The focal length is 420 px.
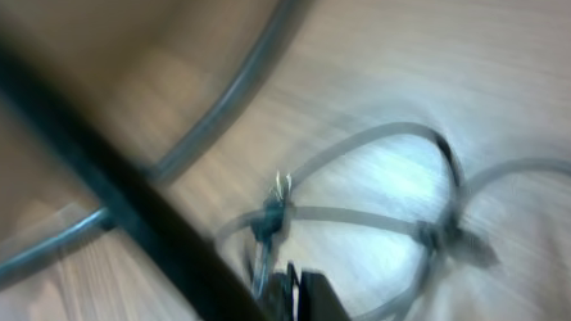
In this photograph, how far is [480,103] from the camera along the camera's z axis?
0.939ft

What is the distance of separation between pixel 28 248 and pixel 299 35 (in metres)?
0.497

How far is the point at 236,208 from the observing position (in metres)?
0.391

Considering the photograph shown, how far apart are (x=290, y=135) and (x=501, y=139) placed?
18.2 cm

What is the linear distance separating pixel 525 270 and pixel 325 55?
0.843 feet

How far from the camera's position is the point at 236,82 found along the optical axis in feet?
1.560

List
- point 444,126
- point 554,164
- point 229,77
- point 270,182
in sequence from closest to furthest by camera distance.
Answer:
point 554,164 < point 444,126 < point 270,182 < point 229,77

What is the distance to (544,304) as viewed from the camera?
219 millimetres

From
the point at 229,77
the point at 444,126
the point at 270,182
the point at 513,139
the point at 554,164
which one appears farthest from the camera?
the point at 229,77

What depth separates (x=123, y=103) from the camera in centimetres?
63.0

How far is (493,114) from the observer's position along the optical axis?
0.277 metres

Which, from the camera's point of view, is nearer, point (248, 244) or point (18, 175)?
point (248, 244)

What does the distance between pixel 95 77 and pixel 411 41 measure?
525 millimetres

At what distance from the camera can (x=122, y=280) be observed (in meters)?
0.449

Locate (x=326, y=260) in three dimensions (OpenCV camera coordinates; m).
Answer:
(0.031, 0.073, 0.311)

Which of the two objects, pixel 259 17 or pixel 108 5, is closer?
pixel 259 17

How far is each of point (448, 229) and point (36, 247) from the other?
22.57 inches

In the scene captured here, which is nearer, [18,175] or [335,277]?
[335,277]

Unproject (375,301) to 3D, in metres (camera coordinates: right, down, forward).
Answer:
(0.059, 0.092, 0.276)

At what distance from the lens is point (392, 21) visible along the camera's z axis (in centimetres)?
37.0

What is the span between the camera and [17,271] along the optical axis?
609mm

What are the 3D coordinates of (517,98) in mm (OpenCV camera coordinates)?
(156, -42, 271)

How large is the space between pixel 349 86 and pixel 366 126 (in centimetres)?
4.9
